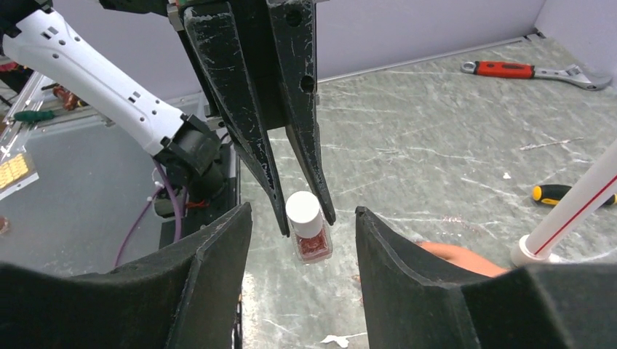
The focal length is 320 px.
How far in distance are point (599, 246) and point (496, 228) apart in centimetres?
12.4

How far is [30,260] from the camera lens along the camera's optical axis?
1.733 feet

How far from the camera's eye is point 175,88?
2.425 ft

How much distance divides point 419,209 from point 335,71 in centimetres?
42.1

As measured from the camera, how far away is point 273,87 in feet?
0.61

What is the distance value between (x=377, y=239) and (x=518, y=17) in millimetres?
858

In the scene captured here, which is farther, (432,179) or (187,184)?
(432,179)

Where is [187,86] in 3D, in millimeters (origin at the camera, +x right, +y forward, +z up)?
(-298, 740, 204)

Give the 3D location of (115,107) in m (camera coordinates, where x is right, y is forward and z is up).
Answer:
(-0.253, 0.399, 0.084)

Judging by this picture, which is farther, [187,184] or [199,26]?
[187,184]

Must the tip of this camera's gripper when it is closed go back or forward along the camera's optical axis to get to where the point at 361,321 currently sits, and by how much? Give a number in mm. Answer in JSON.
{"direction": "forward", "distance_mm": 253}

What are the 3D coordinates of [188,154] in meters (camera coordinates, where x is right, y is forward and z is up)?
(-0.174, 0.436, 0.026)

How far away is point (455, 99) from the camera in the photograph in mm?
617

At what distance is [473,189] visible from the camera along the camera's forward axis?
1.615ft

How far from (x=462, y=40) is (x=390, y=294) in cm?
82.0

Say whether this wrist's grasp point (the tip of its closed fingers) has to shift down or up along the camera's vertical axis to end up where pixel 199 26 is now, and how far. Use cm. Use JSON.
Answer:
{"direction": "up", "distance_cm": 8.3}

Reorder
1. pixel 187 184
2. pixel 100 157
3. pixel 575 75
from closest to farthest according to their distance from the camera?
1. pixel 187 184
2. pixel 575 75
3. pixel 100 157

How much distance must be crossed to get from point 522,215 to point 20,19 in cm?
67.2

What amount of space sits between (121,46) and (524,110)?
804 mm

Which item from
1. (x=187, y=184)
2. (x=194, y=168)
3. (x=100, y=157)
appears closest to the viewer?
(x=194, y=168)

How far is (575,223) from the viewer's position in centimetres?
30.5

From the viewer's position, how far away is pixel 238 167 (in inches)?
23.30

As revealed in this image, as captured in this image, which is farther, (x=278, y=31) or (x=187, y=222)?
(x=187, y=222)

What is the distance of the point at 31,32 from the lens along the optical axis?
344 mm

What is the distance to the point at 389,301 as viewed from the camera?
3.15 inches

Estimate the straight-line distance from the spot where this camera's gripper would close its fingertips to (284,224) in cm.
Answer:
3.5

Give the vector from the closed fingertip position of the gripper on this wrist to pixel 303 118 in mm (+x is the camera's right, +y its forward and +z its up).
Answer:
(0, 20, 48)
